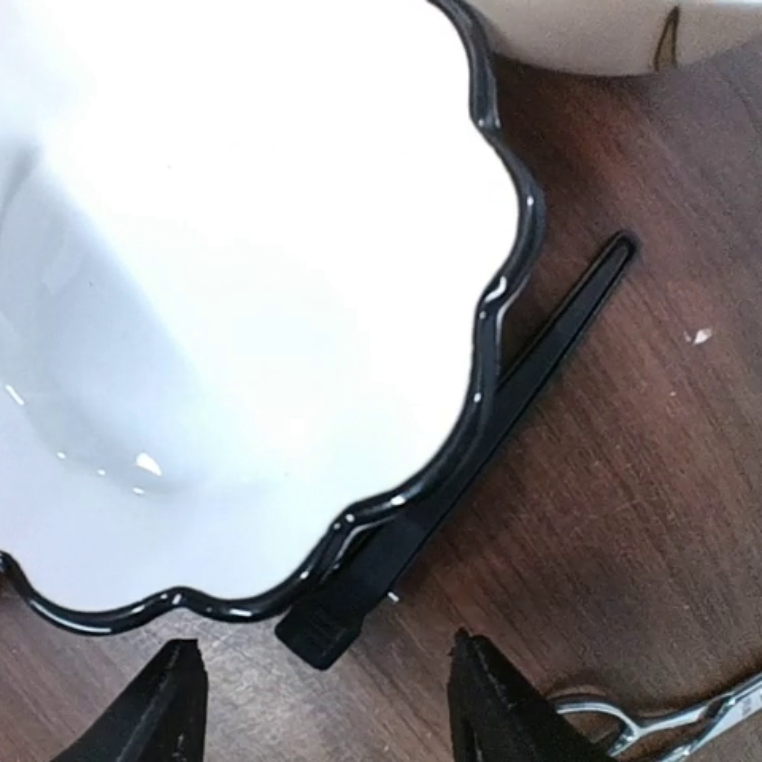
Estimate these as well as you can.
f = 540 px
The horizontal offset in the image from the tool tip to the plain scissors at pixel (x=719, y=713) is 11.1cm to the right.
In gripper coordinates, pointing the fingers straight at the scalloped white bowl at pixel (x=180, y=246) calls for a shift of 3.2cm to the left and 6.7cm up.
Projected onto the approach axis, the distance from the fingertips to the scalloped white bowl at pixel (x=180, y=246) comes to 5.4cm.
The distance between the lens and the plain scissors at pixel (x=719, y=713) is 10.1cm.
